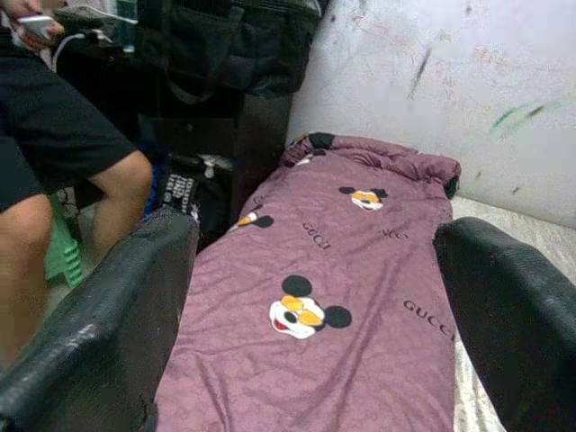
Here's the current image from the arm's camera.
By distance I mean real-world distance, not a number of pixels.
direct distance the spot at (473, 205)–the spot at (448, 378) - 0.753 m
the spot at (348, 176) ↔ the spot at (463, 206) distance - 0.377 m
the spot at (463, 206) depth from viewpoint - 1.144 m
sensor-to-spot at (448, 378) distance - 0.554 m
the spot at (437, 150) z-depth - 1.210 m
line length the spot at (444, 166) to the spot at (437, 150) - 0.122 m
